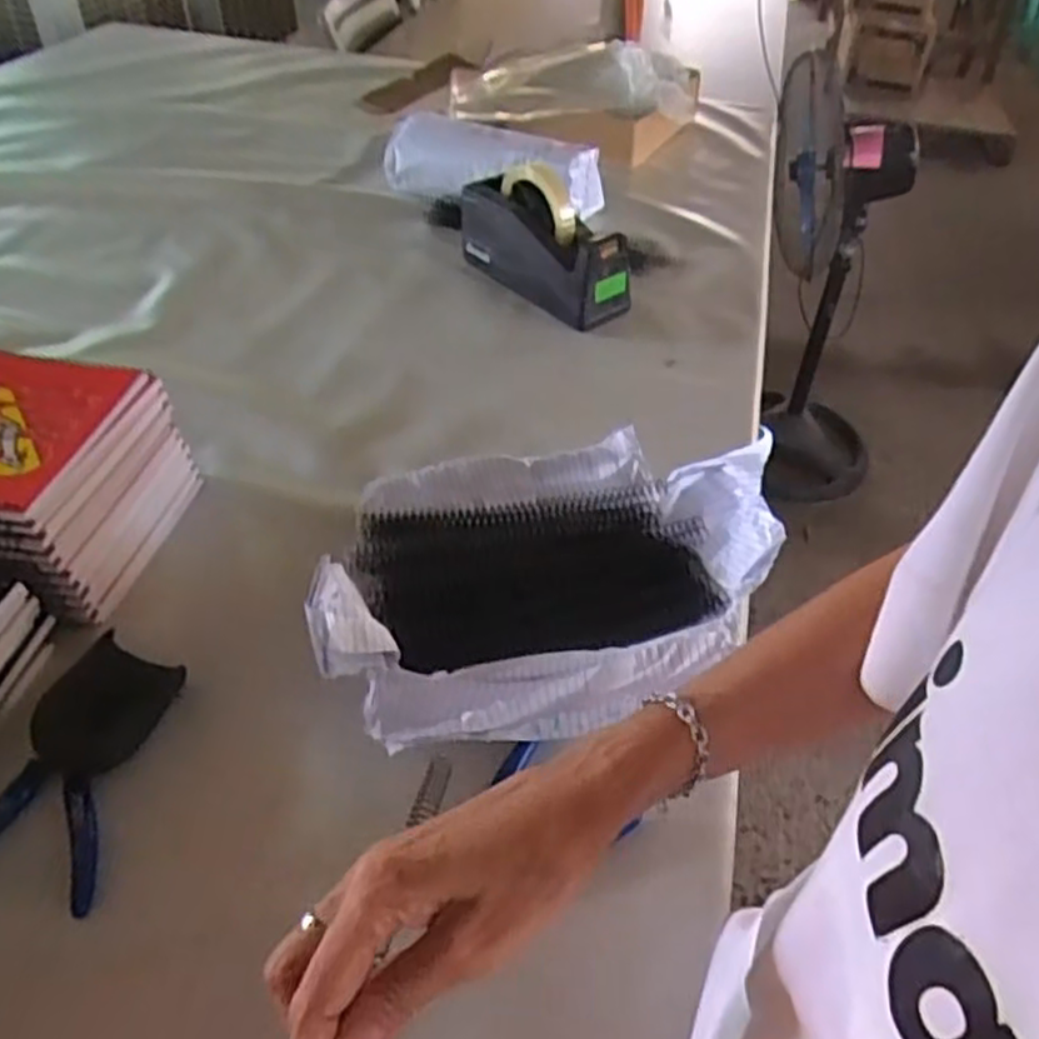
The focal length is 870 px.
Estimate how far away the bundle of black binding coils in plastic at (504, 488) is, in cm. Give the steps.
Edges: (307, 630), (785, 539)
True size: about 34.6 cm
Size in the image = sqrt((785 - 307)^2 + (630 - 539)^2) = 487 px
Depth = focal length * true size / size in the image = 870 * 34.6 / 487 = 61.8 cm
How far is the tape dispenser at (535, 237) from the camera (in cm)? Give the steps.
Edges: (462, 189), (631, 295)
True size: about 21.7 cm
Size in the image = sqrt((631 - 462)^2 + (295 - 189)^2) = 199 px
Depth = focal length * true size / size in the image = 870 * 21.7 / 199 = 94.9 cm
